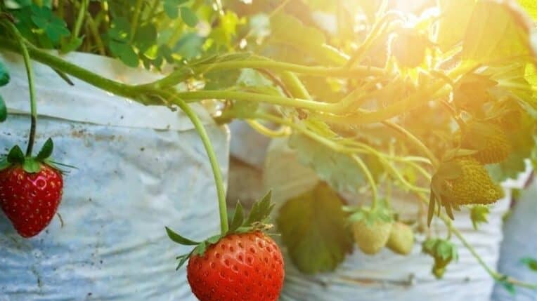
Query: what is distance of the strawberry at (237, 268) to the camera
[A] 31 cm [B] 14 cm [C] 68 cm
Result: A
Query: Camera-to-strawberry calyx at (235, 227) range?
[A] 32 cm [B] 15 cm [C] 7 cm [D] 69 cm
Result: A
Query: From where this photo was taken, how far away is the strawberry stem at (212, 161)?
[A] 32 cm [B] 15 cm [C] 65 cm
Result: A
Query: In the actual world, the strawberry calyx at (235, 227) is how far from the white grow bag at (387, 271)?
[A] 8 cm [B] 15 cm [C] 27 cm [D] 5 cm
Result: C
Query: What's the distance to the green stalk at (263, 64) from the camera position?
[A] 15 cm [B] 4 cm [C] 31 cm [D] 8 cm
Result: C
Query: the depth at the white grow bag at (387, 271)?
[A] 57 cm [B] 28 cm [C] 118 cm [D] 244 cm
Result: A
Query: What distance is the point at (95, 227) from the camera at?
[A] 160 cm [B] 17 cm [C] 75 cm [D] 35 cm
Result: D
